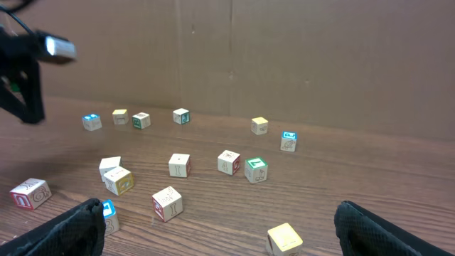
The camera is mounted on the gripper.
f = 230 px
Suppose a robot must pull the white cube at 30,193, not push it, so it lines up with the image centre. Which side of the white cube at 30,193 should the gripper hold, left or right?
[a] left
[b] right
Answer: b
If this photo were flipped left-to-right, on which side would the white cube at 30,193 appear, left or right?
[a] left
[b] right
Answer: b
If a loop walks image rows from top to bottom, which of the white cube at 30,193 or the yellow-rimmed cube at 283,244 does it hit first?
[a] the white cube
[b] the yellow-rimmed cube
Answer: a
